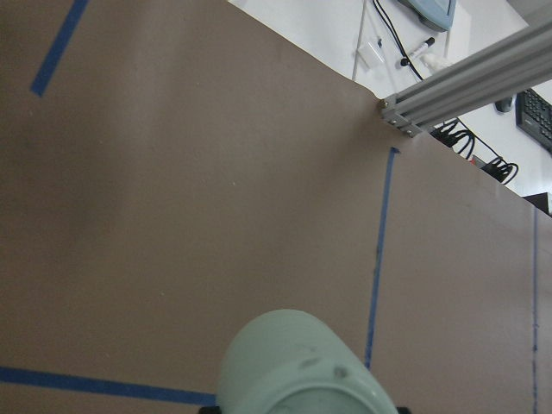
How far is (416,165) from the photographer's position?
575 millimetres

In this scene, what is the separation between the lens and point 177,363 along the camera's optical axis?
0.337 meters

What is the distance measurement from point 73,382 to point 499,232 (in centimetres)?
65.2

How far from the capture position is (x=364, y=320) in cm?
46.5

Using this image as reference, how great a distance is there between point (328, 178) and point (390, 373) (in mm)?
242

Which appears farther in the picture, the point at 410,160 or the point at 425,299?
the point at 410,160

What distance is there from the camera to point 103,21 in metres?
0.357

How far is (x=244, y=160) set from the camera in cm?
41.3

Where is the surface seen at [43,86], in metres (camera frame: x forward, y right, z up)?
(0.319, -0.186, 0.098)

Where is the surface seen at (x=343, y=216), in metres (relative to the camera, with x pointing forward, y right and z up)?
(0.476, 0.080, -0.009)

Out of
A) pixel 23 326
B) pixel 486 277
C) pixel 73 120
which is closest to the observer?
pixel 23 326

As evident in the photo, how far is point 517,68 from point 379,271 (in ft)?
0.886

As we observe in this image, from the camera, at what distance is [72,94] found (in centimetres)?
33.1

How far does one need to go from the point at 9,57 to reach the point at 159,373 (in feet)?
0.908

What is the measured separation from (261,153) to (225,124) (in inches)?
1.91

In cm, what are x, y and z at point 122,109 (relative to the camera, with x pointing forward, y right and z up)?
(35.1, -13.4, 8.8)

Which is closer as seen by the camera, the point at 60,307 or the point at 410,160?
the point at 60,307

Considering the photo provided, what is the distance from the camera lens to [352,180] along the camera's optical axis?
1.626 feet

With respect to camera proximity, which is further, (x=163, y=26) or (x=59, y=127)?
(x=163, y=26)

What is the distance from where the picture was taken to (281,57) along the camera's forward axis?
0.468m

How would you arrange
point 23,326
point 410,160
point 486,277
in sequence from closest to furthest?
point 23,326 → point 410,160 → point 486,277

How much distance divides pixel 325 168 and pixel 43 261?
30.4 cm

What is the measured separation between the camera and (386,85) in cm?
74.3
